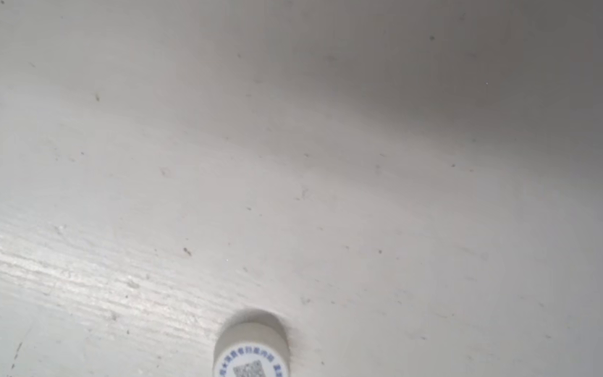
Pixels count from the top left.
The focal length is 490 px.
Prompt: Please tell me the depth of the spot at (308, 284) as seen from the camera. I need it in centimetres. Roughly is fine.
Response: 19 cm.

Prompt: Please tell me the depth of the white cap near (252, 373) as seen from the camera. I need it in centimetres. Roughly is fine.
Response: 18 cm.

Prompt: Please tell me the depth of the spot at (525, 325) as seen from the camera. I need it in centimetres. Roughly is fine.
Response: 20 cm.

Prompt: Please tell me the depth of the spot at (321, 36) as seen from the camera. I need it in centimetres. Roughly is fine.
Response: 17 cm.

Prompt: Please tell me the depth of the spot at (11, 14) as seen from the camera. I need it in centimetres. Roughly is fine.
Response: 16 cm.

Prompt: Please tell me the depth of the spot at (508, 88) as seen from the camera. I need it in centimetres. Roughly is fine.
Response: 18 cm.

